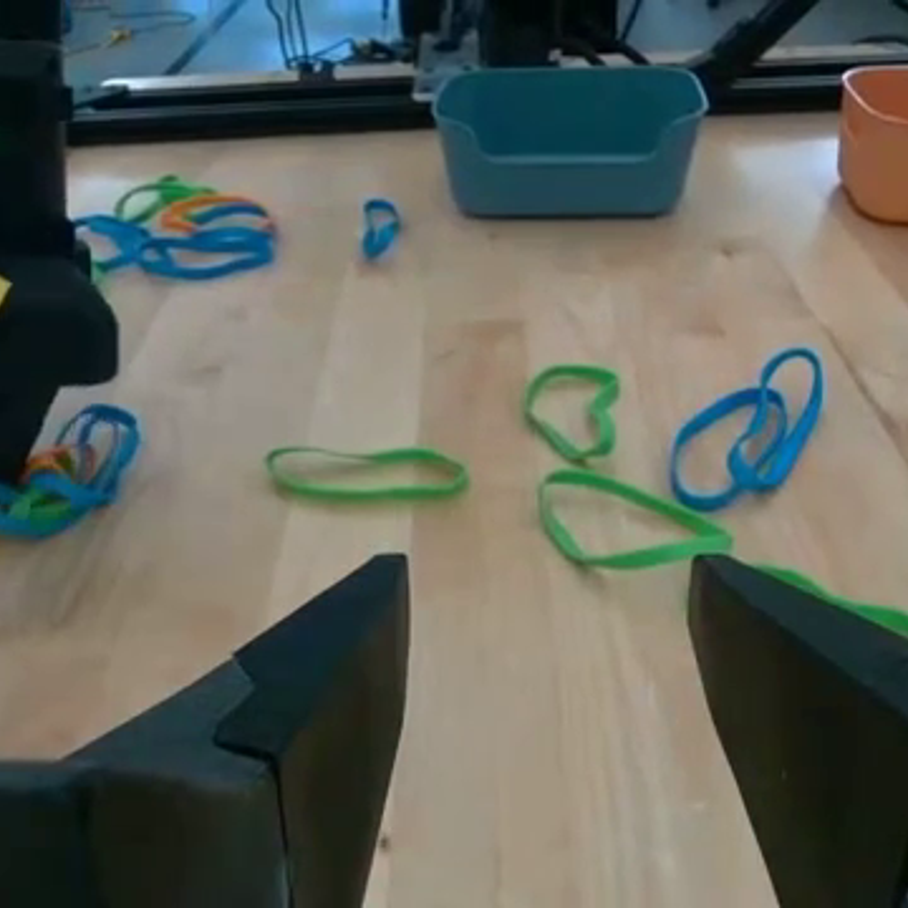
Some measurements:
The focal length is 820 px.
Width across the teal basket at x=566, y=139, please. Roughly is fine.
around 6 in
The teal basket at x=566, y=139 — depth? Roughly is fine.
around 21 in
